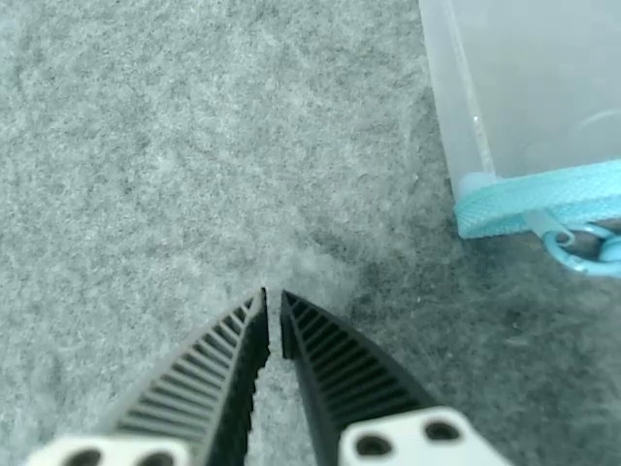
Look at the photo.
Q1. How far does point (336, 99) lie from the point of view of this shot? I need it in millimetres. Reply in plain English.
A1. Point (336, 99) lies at roughly 161 millimetres from the camera.

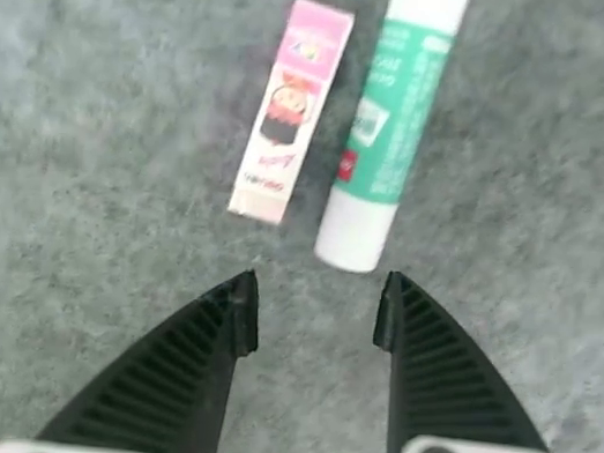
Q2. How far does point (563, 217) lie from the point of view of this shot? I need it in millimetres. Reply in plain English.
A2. Point (563, 217) lies at roughly 180 millimetres from the camera.

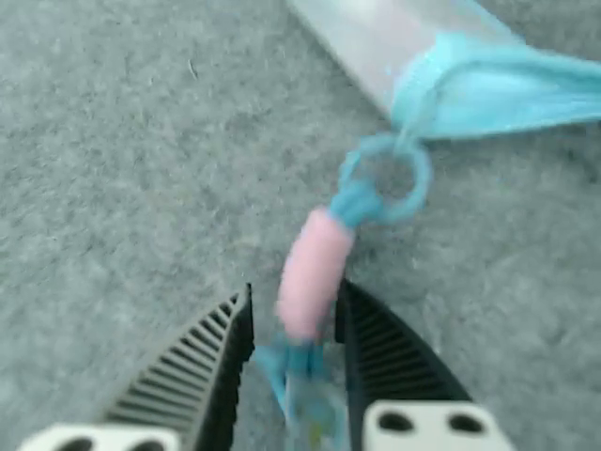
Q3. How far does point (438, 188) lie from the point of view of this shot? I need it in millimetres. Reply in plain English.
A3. Point (438, 188) lies at roughly 193 millimetres from the camera.

